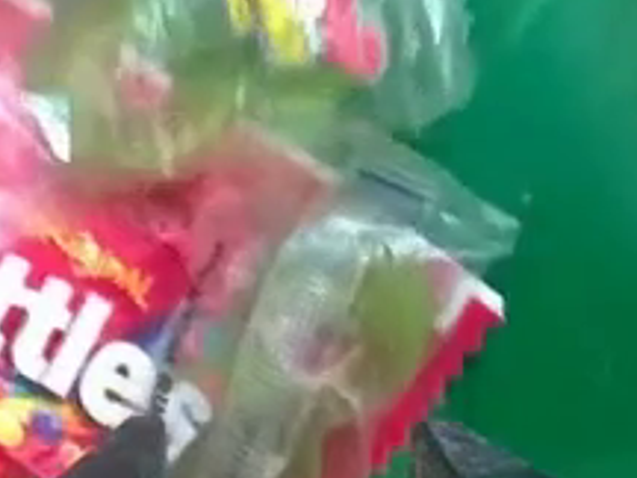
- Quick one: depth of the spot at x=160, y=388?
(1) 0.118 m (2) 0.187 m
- (1) 0.118 m
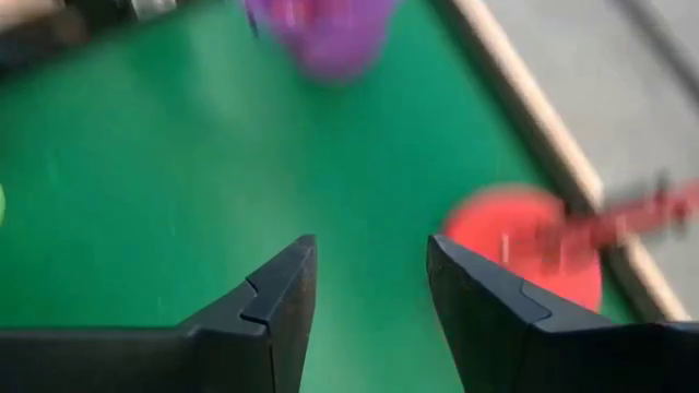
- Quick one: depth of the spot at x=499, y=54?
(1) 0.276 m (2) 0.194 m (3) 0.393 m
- (3) 0.393 m
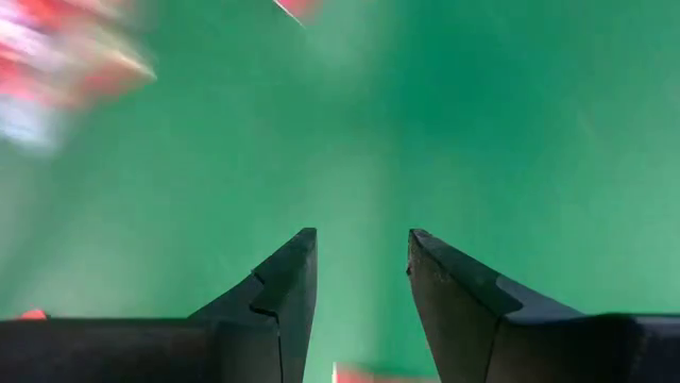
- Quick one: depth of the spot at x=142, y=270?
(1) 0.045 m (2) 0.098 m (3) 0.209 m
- (3) 0.209 m
